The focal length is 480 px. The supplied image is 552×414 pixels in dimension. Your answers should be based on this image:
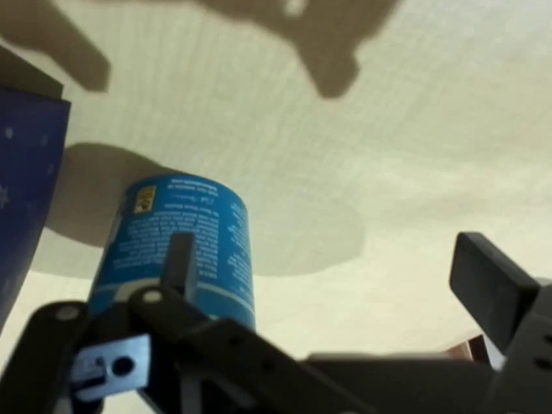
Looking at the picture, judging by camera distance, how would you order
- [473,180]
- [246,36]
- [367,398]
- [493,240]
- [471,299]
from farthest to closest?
[493,240] > [473,180] > [246,36] > [471,299] > [367,398]

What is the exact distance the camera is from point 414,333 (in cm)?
42.9

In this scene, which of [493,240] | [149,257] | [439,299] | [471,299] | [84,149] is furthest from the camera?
[439,299]

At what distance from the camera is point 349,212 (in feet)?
0.902

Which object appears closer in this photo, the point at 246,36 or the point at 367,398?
the point at 367,398

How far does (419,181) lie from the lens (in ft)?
0.830

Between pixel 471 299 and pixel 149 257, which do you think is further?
pixel 149 257

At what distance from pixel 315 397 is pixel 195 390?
30mm

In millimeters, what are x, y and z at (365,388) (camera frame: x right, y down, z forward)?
(16, 34, 90)

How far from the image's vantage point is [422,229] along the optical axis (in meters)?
0.290

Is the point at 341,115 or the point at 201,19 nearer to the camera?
the point at 201,19

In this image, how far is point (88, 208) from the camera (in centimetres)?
27.0

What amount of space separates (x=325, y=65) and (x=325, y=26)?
18 millimetres

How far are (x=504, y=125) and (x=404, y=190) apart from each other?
0.188ft

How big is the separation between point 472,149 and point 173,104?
0.141m

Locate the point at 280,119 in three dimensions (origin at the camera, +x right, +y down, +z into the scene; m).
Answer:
(0.002, -0.039, 0.215)

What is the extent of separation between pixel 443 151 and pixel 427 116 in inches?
1.07

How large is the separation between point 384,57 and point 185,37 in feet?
0.253

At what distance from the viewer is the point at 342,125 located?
0.715 ft

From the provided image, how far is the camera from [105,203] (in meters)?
0.265

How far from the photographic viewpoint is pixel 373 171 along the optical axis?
0.245 m

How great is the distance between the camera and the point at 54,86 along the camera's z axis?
196 mm

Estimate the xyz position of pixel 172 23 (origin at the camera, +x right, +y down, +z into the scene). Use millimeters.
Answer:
(-38, -68, 173)
